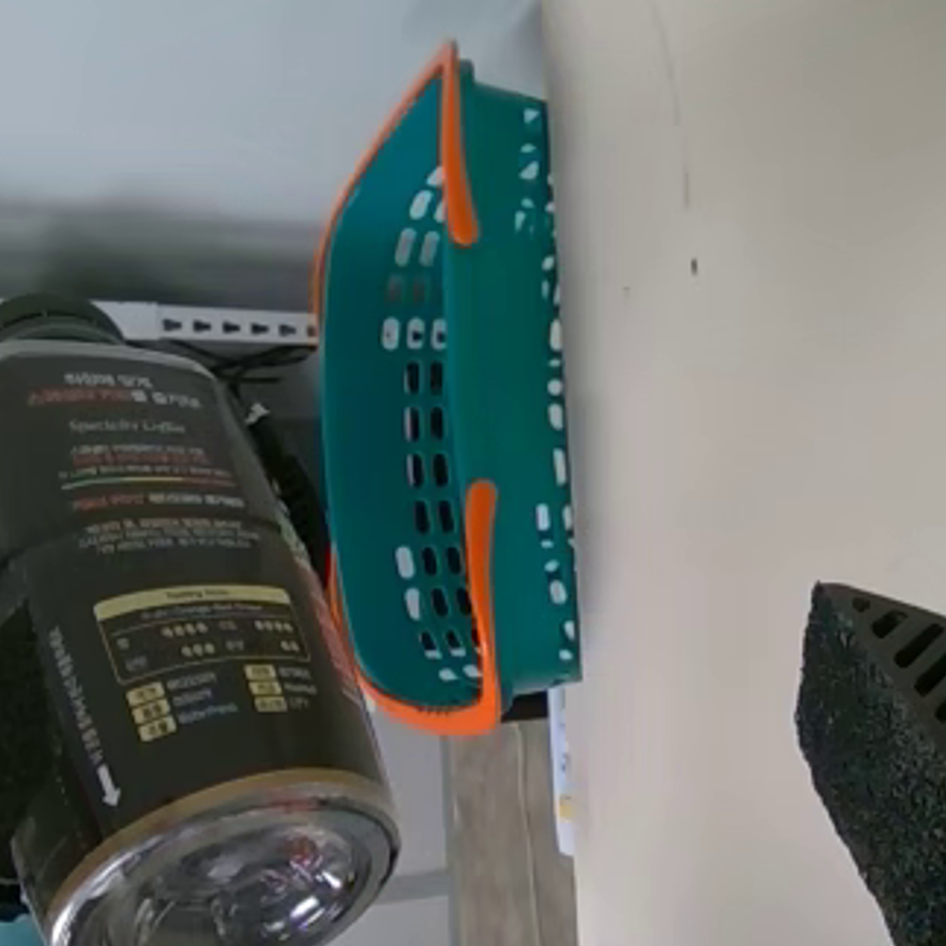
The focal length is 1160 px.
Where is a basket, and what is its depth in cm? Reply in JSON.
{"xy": [514, 379], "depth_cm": 60.0}
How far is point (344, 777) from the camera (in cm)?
18.6
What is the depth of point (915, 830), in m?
0.095
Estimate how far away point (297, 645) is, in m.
0.200
